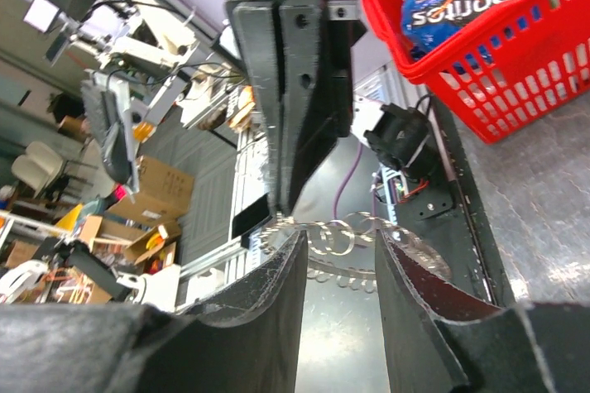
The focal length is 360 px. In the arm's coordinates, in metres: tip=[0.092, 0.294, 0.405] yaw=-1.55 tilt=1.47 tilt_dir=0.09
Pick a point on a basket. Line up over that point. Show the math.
Basket: pixel (538, 51)
Going straight down, the gripper lands at: (537, 351)
Error right in the image ≈ 0.114 m
Error up in the image ≈ 0.301 m
Image right, in the arm's axes = (cos(yaw), sin(yaw)) = (cos(-1.55), sin(-1.55)) = (0.021, -1.000)
Image up, in the arm's axes = (-sin(yaw), cos(yaw)) = (1.000, 0.021)
Move = error right × image right + error up × image up = 0.114 × (0.021, -1.000) + 0.301 × (1.000, 0.021) = (0.303, -0.108) m
Goal = tip + move = (0.092, 0.294) + (0.303, -0.108) = (0.395, 0.186) m
Length of the move = √(0.303² + (-0.108)²) = 0.322 m
Lined up before moving (within 0.02 m)? 0.322 ≥ 0.02, so no
